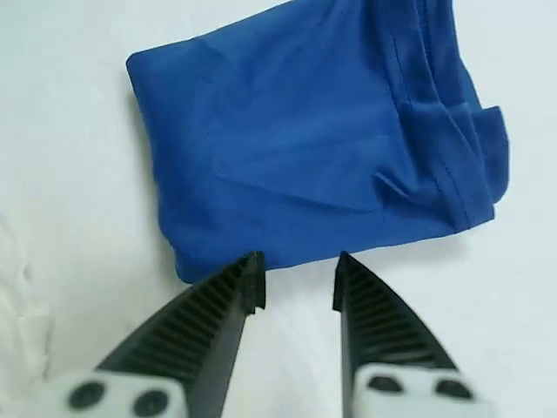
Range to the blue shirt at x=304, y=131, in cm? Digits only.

18.0

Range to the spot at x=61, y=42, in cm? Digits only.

23.1

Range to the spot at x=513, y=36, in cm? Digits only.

21.7

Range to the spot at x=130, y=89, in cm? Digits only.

22.1

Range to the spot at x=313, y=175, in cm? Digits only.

17.5

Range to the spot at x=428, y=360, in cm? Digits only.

8.4

